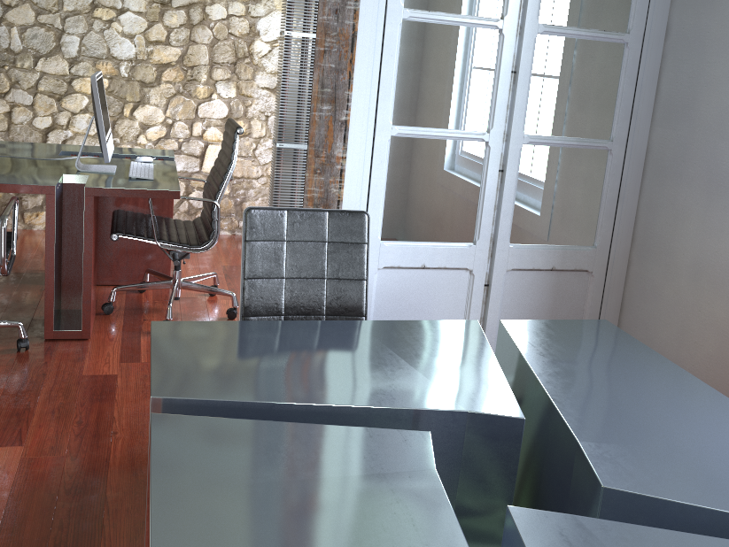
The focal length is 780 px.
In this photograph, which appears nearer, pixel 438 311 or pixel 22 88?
pixel 438 311

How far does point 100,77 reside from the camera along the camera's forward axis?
391 centimetres

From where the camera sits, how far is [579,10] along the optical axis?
117 inches

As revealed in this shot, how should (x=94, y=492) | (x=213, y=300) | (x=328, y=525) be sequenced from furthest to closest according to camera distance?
(x=213, y=300) → (x=94, y=492) → (x=328, y=525)

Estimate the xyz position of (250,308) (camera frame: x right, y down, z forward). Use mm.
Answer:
(-371, 112, 2569)

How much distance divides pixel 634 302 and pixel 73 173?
8.73 ft

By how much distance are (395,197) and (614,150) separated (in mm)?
945

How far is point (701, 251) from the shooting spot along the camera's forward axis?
115 inches

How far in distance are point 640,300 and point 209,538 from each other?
8.01 feet

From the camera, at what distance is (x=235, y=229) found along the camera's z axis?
590 centimetres

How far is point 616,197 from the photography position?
325cm

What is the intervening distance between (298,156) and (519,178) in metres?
0.91

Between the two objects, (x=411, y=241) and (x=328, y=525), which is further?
(x=411, y=241)

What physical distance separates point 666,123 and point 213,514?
2485 mm

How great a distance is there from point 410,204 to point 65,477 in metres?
1.54

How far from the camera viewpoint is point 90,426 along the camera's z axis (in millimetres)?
2964

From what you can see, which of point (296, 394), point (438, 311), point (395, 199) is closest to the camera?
point (296, 394)

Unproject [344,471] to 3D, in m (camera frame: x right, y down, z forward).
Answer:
(-0.04, 0.38, 1.54)

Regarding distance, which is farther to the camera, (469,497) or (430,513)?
(469,497)

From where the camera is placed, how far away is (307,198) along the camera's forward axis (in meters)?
2.91

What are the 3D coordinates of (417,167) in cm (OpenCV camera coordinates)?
(21, -41, 300)

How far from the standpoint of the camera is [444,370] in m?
2.06

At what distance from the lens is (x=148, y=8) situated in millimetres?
5283
